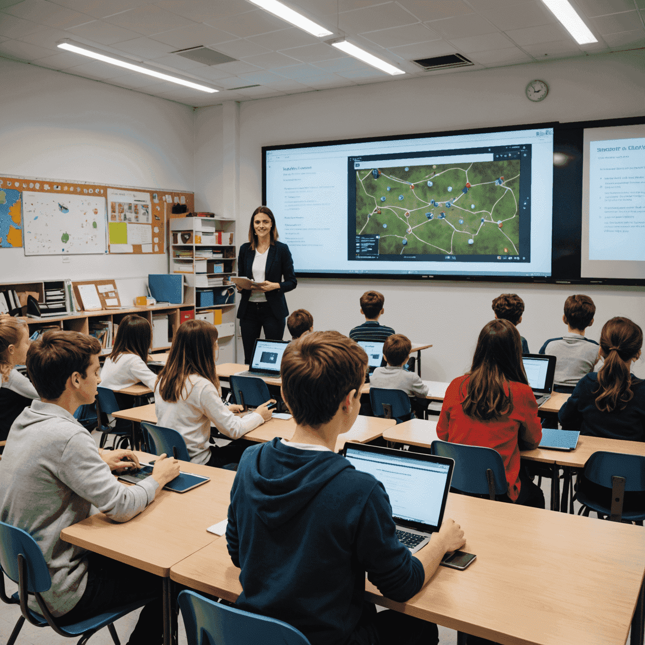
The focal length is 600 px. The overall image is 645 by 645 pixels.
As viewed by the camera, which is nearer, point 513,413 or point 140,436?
point 513,413

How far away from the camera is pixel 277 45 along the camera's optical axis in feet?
17.2

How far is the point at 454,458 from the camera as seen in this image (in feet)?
8.14

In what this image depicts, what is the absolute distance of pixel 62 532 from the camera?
1.75m

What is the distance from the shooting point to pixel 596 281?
550 cm

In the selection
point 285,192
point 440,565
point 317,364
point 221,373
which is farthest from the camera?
point 285,192

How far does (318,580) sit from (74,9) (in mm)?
4654

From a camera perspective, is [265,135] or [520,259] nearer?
[520,259]

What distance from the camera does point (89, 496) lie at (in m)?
1.73

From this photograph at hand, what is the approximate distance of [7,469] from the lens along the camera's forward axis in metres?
1.73

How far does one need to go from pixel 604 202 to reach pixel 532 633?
497cm

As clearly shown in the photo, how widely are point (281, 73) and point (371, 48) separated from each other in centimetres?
117

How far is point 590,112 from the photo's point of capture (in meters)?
5.41

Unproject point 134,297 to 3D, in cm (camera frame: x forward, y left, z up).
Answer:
(683, 216, 29)

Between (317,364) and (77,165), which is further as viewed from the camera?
(77,165)

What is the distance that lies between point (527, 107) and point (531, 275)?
160cm

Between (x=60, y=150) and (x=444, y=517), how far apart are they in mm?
5693

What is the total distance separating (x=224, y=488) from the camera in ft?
6.89

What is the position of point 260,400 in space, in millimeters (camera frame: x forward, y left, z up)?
(3871, 400, -509)

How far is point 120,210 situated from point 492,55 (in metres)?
4.17

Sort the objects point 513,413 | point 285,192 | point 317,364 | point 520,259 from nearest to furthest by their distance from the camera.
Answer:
point 317,364 < point 513,413 < point 520,259 < point 285,192

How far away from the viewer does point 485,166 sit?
19.2 feet

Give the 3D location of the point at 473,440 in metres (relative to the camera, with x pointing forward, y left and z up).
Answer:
(2.44, -0.62, -0.48)
